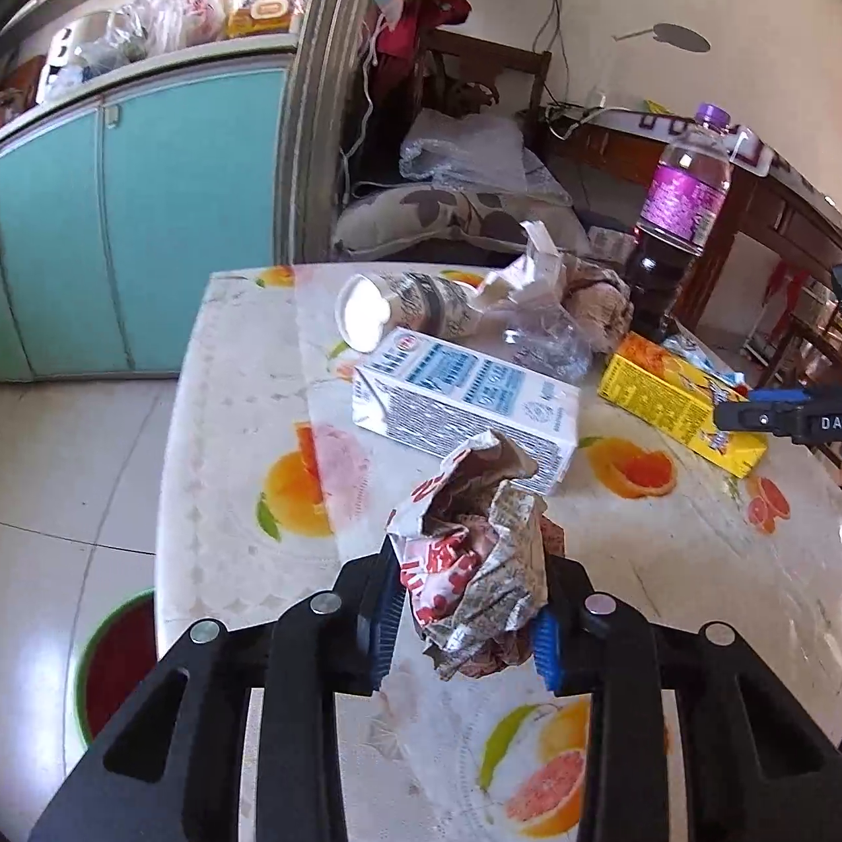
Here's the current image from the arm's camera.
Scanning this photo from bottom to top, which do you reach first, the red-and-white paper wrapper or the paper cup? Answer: the red-and-white paper wrapper
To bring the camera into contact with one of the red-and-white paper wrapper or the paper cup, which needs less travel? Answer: the red-and-white paper wrapper
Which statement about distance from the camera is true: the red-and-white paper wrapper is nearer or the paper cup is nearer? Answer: the red-and-white paper wrapper is nearer
